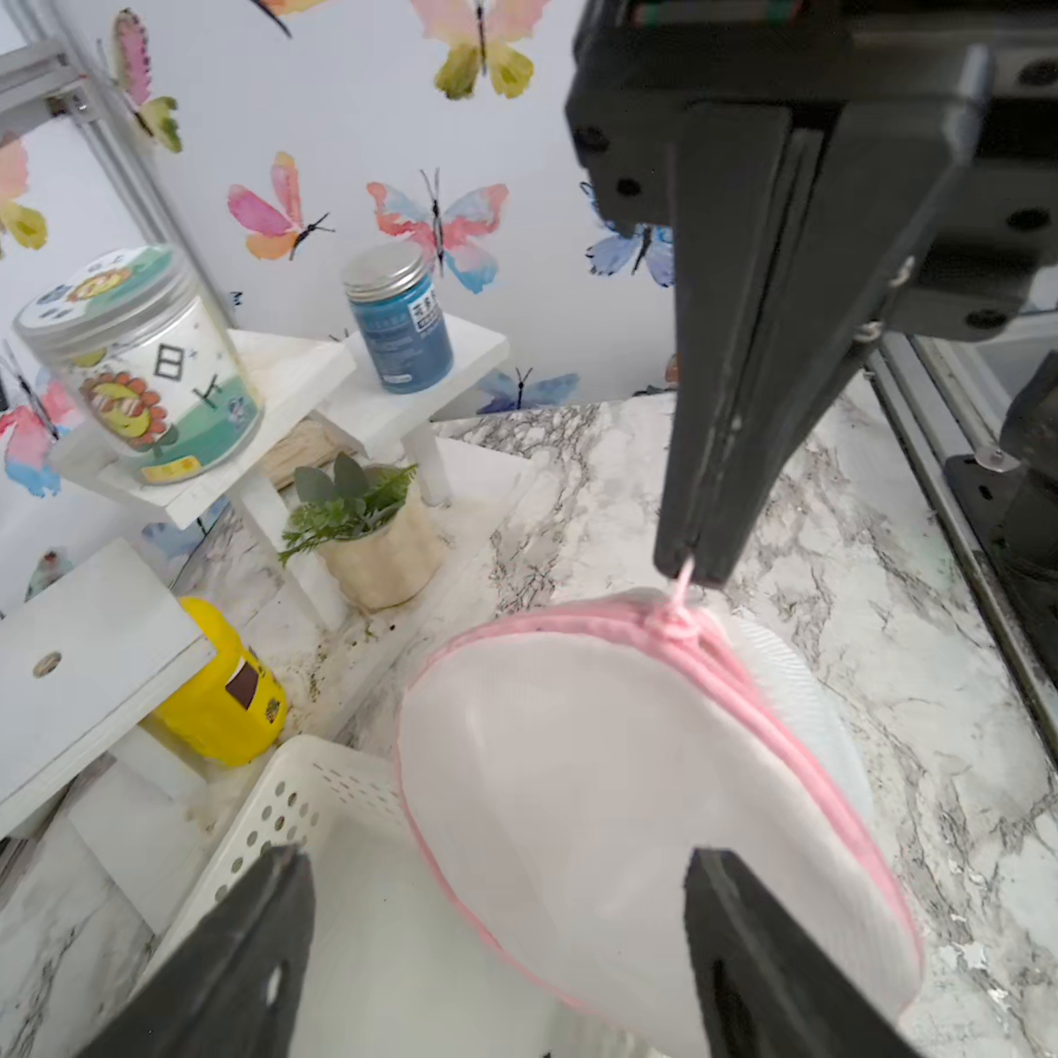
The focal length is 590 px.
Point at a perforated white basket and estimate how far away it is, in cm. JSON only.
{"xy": [412, 989], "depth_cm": 34.0}
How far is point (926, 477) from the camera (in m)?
0.508
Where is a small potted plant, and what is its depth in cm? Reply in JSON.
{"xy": [376, 541], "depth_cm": 46.9}
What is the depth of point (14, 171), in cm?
51.6
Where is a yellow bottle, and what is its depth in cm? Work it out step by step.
Position in the image: (224, 714)
Opposite edges: (207, 756), (238, 636)
Apparent span = √((238 - 207)² + (756 - 636)²) = 124 px
Real span ≈ 8.3 cm
Depth = focal length × real span / apparent span = 590 × 8.3 / 124 = 39.5 cm
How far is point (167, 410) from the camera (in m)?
0.294
